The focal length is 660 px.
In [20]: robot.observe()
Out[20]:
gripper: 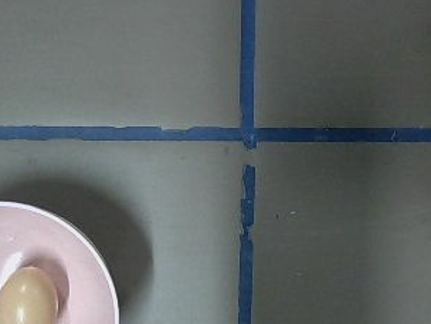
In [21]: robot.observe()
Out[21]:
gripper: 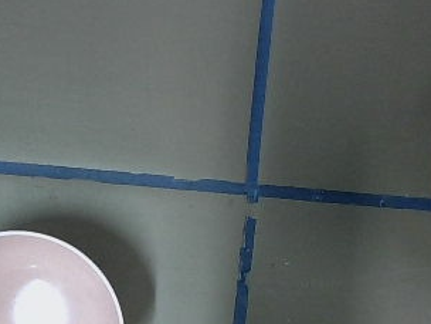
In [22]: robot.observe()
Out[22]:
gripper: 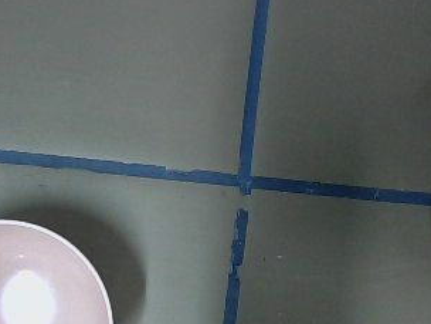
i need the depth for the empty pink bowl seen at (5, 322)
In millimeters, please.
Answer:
The empty pink bowl seen at (5, 322) sits about 500 millimeters away.
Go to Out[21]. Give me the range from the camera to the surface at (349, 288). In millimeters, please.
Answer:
Depth: 527 millimeters.
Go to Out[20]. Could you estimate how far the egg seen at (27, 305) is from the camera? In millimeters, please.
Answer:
Roughly 444 millimeters.
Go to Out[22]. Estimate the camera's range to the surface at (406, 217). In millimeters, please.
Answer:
Roughly 524 millimeters.
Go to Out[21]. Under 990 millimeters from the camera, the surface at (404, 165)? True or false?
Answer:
true
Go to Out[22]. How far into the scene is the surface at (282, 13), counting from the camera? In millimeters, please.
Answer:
518 millimeters or so.
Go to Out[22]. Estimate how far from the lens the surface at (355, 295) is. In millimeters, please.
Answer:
Maybe 522 millimeters.
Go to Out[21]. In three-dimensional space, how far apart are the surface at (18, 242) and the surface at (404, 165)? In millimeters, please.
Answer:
Looks like 304 millimeters.
